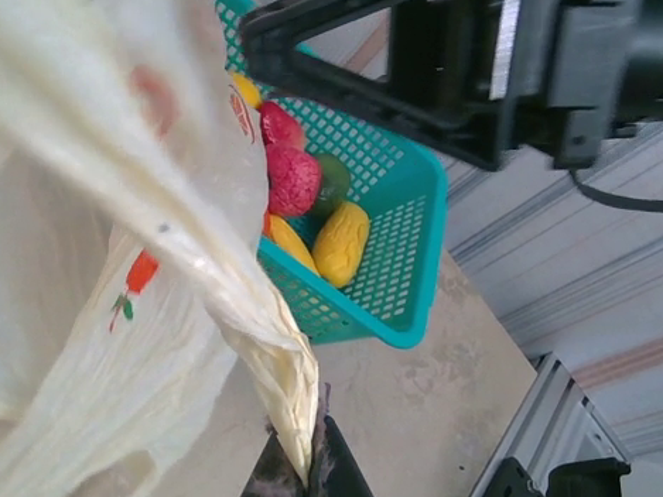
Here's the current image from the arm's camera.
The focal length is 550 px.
The camera is separated from the surface at (184, 480) by 0.372 metres.
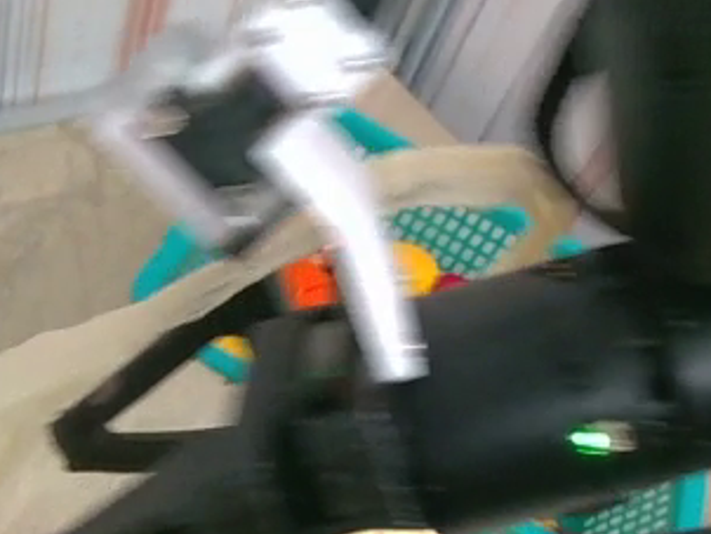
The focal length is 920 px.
The camera is separated from the surface at (391, 95) by 0.915 metres.
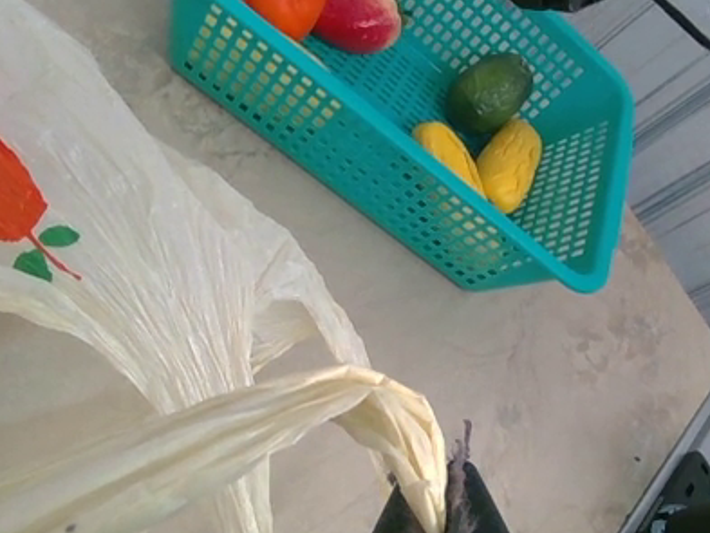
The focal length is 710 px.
The camera is separated from the surface at (441, 356) by 0.499 metres.
